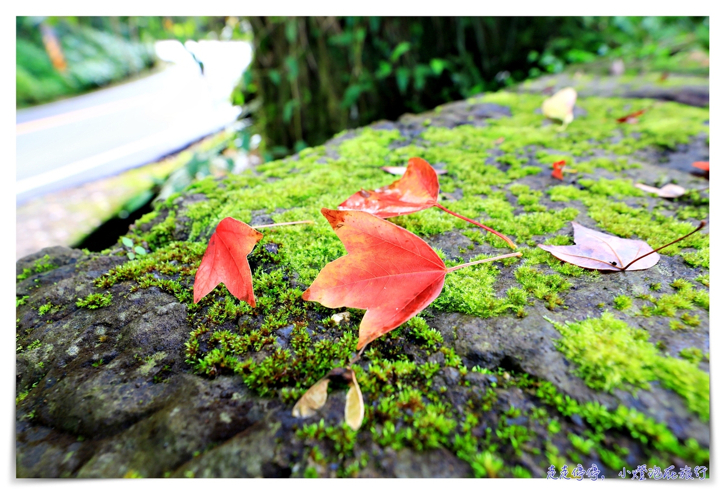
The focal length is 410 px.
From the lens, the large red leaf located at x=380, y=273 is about 141 mm away.
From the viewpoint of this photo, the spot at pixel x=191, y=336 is 146 mm away.
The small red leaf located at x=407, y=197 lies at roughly 193 mm from the camera.
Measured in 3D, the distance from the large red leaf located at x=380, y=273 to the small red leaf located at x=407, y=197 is 63 mm.
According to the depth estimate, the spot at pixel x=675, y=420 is 109 mm from the camera.
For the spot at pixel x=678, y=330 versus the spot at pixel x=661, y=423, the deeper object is the spot at pixel x=678, y=330.
